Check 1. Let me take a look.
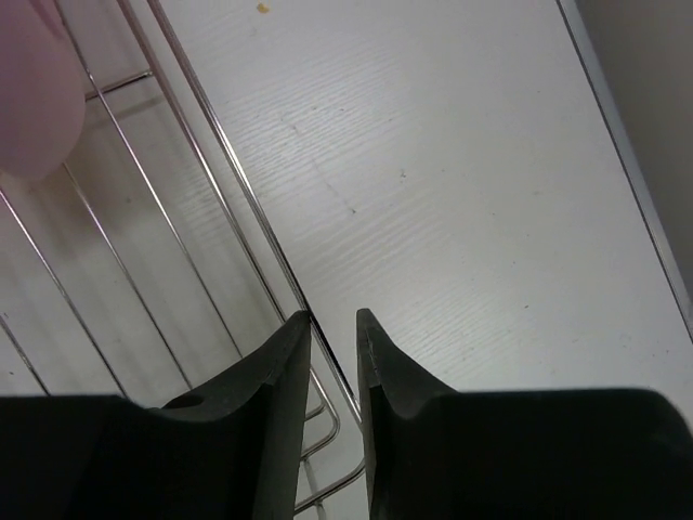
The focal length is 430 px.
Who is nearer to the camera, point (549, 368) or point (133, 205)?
point (133, 205)
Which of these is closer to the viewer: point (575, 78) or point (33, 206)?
point (33, 206)
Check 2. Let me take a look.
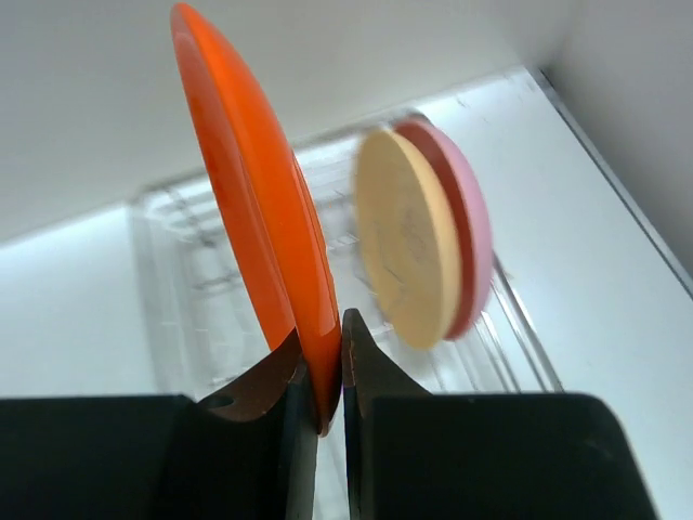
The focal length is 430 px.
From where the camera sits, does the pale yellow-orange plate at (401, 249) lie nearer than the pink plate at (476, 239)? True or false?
False
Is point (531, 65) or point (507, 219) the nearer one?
point (507, 219)
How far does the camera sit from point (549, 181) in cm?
52.5
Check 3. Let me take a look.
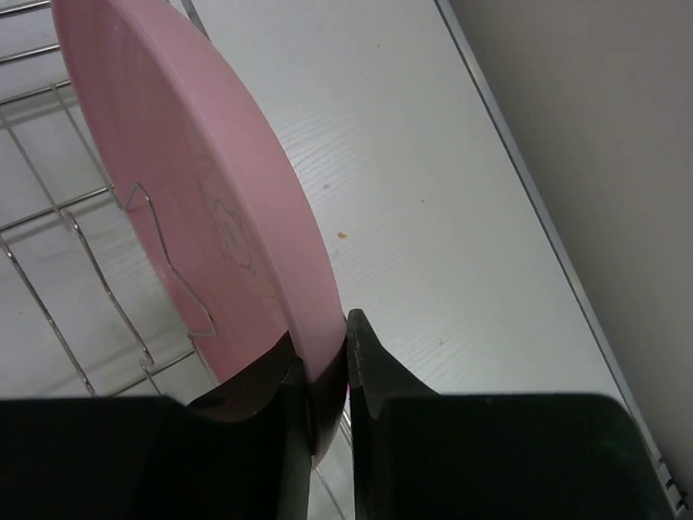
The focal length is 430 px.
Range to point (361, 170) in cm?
33.0
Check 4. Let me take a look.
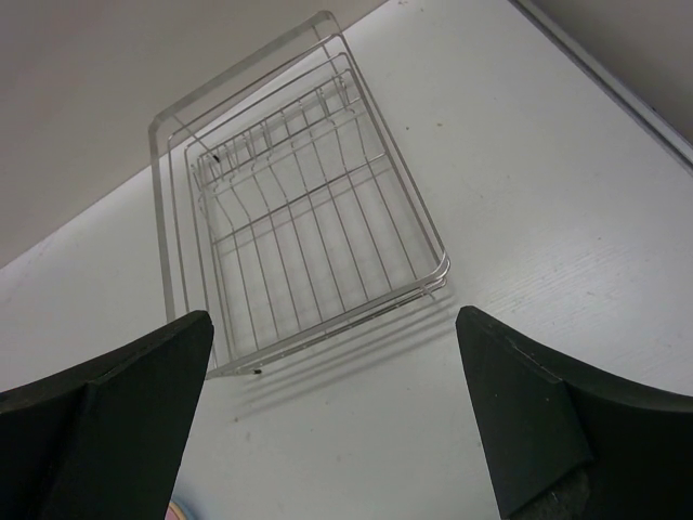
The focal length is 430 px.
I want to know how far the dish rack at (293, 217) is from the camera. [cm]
59.2
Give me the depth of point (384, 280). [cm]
50.8
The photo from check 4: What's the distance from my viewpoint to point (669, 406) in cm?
6.2
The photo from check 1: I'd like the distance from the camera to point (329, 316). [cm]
25.6
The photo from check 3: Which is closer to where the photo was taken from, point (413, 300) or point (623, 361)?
point (413, 300)
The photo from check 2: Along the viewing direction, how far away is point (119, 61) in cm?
38.6
